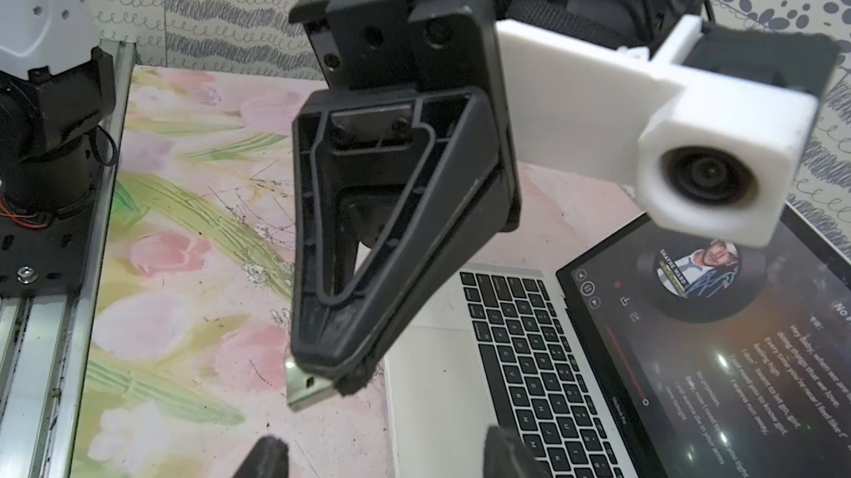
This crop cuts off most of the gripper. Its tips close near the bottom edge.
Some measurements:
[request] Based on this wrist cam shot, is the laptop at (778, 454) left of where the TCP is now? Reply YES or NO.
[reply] NO
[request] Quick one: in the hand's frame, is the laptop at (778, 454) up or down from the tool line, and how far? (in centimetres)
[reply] down by 20.3 cm
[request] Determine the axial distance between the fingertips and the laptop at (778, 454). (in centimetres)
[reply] around 14.7 cm
